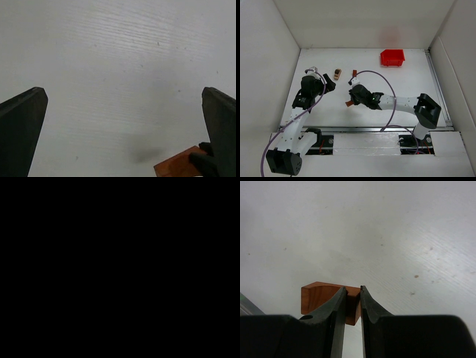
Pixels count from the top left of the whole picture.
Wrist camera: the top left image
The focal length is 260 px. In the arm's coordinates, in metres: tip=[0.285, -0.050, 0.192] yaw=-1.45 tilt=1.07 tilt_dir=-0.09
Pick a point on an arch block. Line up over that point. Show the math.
Arch block: at (177, 173)
Going straight down, the gripper lands at: (75, 96)
Gap right in the image ~ 0.108 m
Gap up in the image ~ -0.087 m
Image right, in the arm's axes = (cos(yaw), sin(yaw)) = (cos(-1.45), sin(-1.45)) = (0.121, -0.993)
Image up, in the arm's axes = (-sin(yaw), cos(yaw)) = (0.993, 0.121)
Move = gap right * image right + gap up * image up = 0.108 * (0.121, -0.993) + (-0.087) * (0.993, 0.121) = (-0.073, -0.118) m
Goal = tip + move = (0.285, -0.050) + (-0.073, -0.118) = (0.212, -0.168) m
Distance to move = sqrt((-0.073)**2 + (-0.118)**2) = 0.139 m
Lined up to begin with (within 0.02 m)? 0.139 >= 0.02, so no
